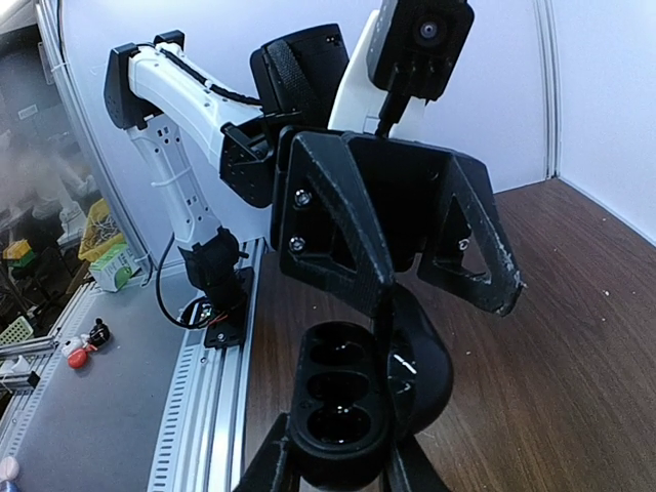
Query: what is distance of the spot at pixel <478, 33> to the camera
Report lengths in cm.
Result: around 58.3 cm
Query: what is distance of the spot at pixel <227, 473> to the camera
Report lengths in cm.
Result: around 32.5 cm
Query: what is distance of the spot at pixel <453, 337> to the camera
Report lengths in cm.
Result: around 42.3 cm
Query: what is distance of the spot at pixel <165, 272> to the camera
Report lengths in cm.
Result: around 75.5 cm
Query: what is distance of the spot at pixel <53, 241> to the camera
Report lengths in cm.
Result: around 258.8 cm
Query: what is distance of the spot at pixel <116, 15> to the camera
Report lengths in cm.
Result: around 47.8 cm
